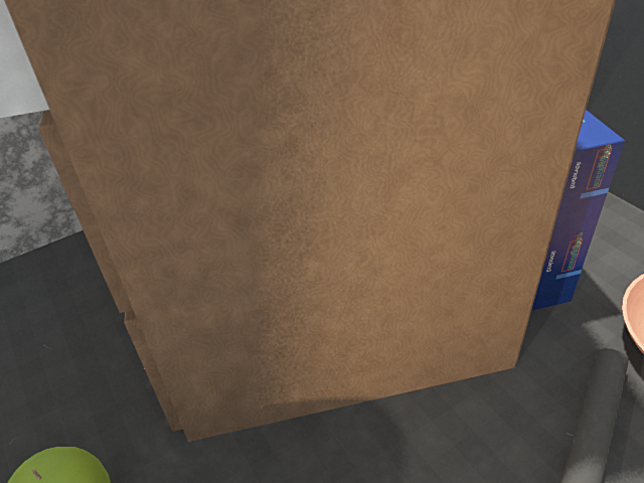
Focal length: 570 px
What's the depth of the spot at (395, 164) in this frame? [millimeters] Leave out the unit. 340
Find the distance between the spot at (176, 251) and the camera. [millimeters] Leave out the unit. 344
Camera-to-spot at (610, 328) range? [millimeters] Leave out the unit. 542
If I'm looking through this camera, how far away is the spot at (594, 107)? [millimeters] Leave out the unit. 2586
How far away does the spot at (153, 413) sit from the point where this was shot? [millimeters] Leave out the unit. 500
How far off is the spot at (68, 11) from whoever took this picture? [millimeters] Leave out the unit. 245
